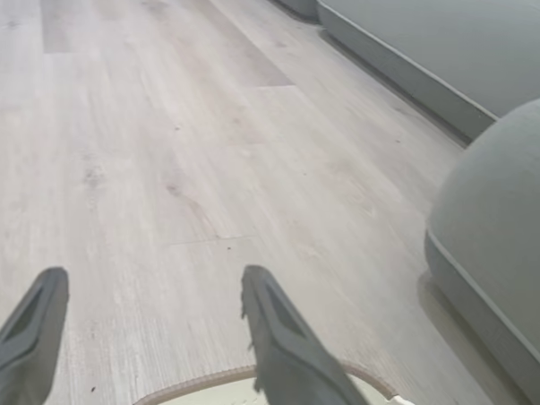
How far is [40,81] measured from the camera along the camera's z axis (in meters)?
1.192

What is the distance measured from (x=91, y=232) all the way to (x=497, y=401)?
69.4cm

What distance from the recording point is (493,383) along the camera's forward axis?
70.7 centimetres

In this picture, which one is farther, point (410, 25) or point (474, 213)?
point (410, 25)

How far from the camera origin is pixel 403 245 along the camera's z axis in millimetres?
919

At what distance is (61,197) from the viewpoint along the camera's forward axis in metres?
0.824

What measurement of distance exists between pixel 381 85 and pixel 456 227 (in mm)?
923

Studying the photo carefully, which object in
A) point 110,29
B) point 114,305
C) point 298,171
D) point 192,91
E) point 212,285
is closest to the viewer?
point 114,305

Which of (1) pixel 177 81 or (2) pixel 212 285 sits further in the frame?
(1) pixel 177 81

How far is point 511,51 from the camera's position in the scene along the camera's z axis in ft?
3.689

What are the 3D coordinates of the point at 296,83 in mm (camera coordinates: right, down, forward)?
(75, -372, 1453)

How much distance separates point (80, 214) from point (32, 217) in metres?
0.091

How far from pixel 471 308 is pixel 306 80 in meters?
0.969

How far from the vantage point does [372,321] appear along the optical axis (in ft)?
2.477

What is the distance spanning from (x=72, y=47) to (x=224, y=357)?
4.071 ft

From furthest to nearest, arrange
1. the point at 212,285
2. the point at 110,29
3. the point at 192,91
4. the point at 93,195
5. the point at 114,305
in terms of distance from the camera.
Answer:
the point at 110,29, the point at 192,91, the point at 93,195, the point at 212,285, the point at 114,305

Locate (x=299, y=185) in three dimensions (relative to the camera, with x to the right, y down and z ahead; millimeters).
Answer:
(59, -36, 1017)

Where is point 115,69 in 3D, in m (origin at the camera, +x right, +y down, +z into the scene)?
(-0.480, -0.422, 1.329)

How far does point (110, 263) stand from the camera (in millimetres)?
722

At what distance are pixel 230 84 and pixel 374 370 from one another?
962mm

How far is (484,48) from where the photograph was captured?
1.185 meters

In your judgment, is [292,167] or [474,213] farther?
[292,167]

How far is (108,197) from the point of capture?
0.854 metres
